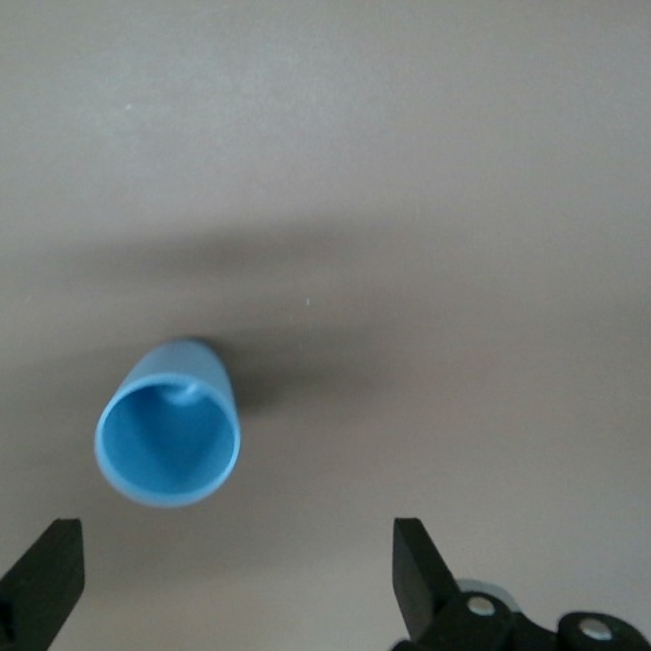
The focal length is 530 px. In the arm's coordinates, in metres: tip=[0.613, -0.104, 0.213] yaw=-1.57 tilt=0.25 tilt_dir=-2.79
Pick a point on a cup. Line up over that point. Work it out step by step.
Cup: at (167, 440)
Going straight down, the gripper lands at: (230, 318)
Gap right in the picture ≈ -0.047 m
Gap up in the picture ≈ -0.074 m
Picture right, in the arm's axes = (cos(yaw), sin(yaw)) = (cos(-1.57), sin(-1.57)) = (0.001, -1.000)
Picture up, in the arm's axes = (-sin(yaw), cos(yaw)) = (1.000, 0.001)
Move = gap right × picture right + gap up × picture up = -0.047 × (0.001, -1.000) + (-0.074) × (1.000, 0.001) = (-0.074, 0.047) m
New position = tip + move = (0.613, -0.104) + (-0.074, 0.047) = (0.539, -0.057) m
Length of the move = √((-0.074)² + 0.047²) = 0.088 m
Already lined up (within 0.02 m)? 0.088 ≥ 0.02, so no
